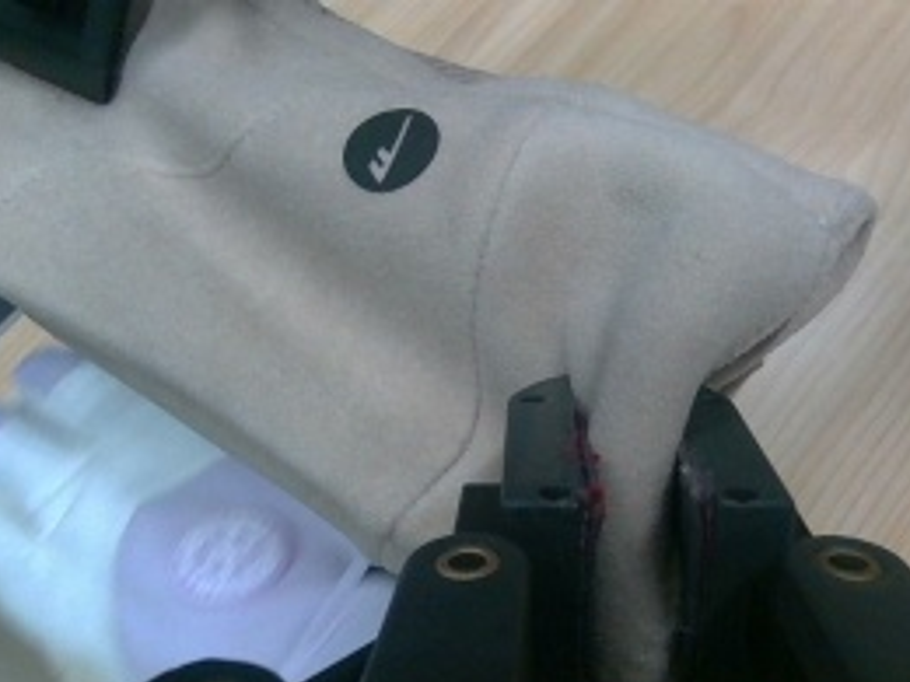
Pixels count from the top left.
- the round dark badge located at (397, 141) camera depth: 12.3 cm
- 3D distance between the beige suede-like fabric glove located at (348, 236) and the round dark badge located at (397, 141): 1.8 cm
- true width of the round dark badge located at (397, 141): 1.6 cm
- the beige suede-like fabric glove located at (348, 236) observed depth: 12.1 cm
